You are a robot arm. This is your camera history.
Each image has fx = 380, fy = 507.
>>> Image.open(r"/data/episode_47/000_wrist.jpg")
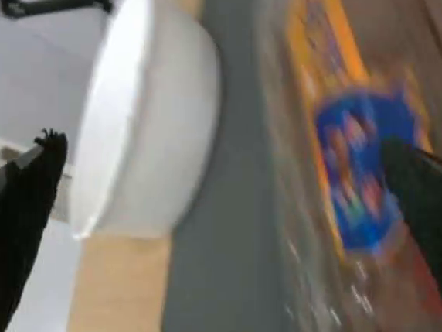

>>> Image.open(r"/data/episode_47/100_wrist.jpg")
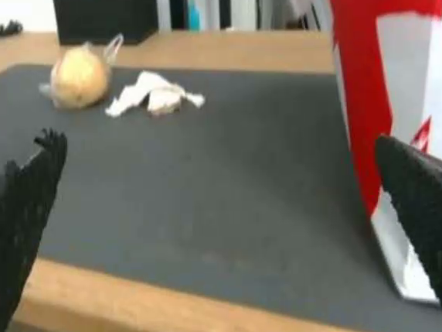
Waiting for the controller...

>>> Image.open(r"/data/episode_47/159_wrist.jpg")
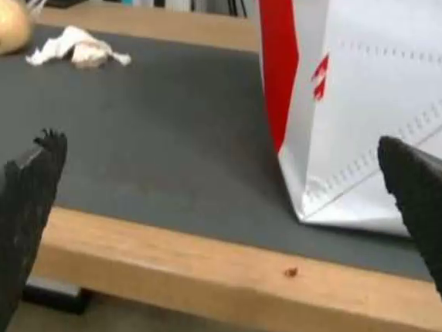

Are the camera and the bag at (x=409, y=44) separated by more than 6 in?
yes
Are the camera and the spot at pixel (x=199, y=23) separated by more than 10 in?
yes
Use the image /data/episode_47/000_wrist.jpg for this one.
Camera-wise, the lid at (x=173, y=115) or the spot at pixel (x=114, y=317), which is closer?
the lid at (x=173, y=115)
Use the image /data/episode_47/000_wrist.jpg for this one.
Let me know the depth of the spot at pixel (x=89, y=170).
18.4 in
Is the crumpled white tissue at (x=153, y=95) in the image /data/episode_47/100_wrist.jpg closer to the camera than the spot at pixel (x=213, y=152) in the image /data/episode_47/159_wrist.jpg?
no
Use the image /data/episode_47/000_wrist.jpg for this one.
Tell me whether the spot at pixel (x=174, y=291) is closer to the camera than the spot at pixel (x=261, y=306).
no
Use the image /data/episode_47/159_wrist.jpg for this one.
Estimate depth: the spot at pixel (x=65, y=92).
16.3 in
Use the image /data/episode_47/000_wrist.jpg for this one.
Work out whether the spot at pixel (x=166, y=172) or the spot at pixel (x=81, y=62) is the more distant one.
the spot at pixel (x=81, y=62)
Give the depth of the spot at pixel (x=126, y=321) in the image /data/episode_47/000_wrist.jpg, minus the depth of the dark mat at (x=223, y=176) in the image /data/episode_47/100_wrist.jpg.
3.3 in
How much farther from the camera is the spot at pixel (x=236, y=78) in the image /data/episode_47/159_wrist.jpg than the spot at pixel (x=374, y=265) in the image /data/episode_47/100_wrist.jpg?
8.7 in
